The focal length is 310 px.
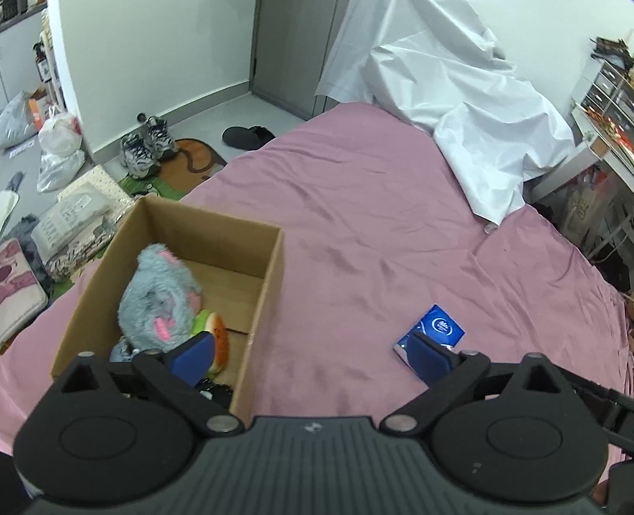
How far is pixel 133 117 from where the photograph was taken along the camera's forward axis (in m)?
1.048

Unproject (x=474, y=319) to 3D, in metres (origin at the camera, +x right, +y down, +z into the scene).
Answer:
(0.204, 0.079, 0.350)

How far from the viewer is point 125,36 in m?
0.749

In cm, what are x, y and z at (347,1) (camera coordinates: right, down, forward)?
(12.5, -101.2, 88.2)

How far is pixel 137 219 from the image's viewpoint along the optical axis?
0.268 m

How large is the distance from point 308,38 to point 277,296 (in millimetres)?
1284

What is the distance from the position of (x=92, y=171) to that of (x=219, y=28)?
0.862 meters

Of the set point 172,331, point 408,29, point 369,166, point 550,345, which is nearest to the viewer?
point 172,331

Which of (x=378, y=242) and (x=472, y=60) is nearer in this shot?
(x=378, y=242)

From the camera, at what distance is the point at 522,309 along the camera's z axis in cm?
36.4

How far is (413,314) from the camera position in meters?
0.343

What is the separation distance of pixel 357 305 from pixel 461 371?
0.264m

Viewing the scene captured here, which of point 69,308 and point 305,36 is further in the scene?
point 305,36

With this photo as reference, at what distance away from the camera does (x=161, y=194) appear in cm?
98.2

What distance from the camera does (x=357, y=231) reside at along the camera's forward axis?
405mm

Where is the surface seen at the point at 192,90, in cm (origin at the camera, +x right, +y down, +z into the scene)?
(-59.4, -80.7, 121.8)

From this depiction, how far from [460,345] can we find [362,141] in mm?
392

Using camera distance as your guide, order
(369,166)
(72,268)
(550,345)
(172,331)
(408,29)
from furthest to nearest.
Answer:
(72,268), (408,29), (369,166), (550,345), (172,331)

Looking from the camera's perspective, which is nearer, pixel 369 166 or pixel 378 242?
pixel 378 242

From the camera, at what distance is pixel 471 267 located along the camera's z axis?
15.65 inches

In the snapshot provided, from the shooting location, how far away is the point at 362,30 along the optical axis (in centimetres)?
60.1

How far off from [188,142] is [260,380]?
1.191m

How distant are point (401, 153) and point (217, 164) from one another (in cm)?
81.4
